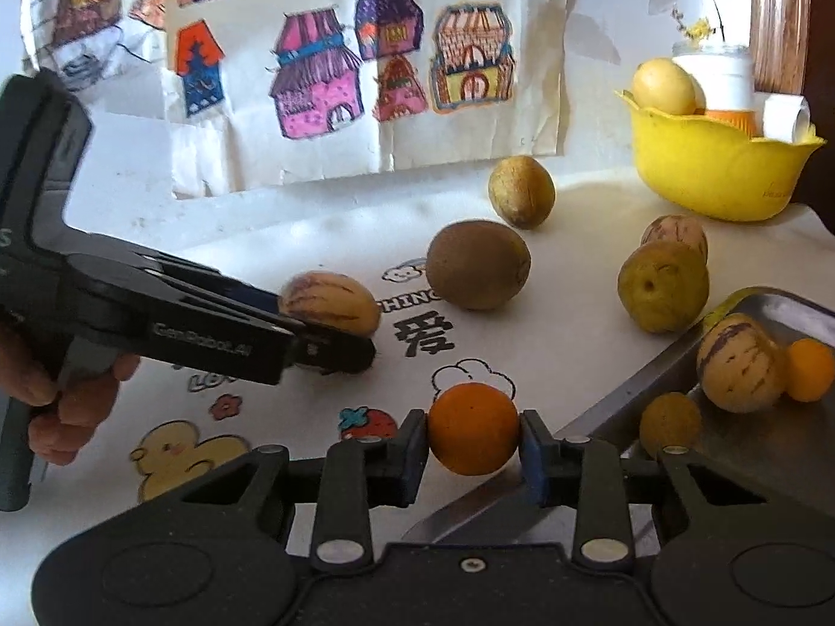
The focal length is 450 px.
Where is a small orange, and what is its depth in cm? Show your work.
Pixel: (473, 429)
Edge pixels: (474, 382), (474, 476)
Span in the image = 476 - 382 = 94 px
True span ≈ 2.8 cm
Distance = focal length × true span / span in the image = 450 × 2.8 / 94 = 13.4 cm
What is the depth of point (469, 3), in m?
0.327
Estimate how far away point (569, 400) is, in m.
0.206
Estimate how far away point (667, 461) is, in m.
0.082
